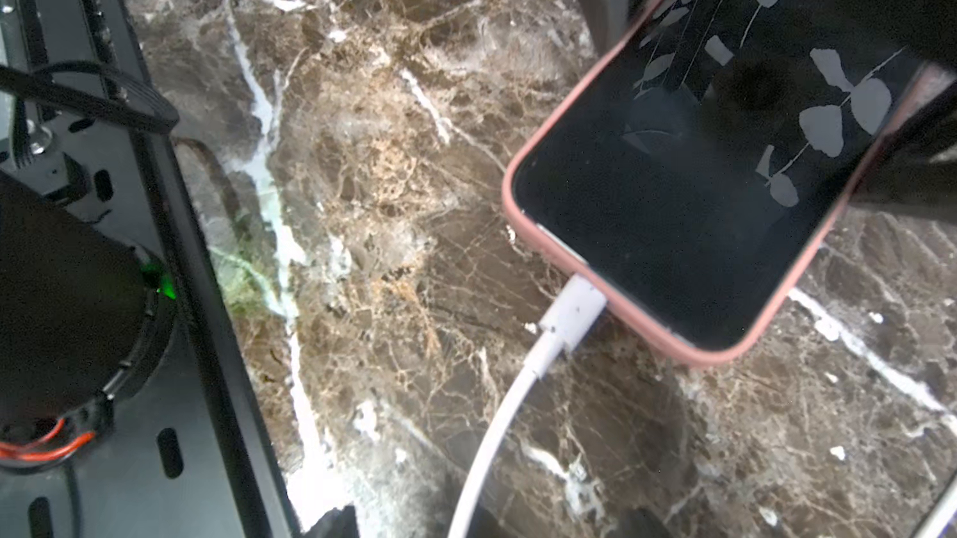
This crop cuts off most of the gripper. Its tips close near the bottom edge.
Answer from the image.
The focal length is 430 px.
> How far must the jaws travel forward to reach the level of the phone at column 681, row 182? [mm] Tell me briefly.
Something like 44 mm.
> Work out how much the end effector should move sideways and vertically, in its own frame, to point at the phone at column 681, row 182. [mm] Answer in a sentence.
The sideways and vertical offset from the gripper's axis to the phone at column 681, row 182 is 49 mm to the right and 60 mm up.
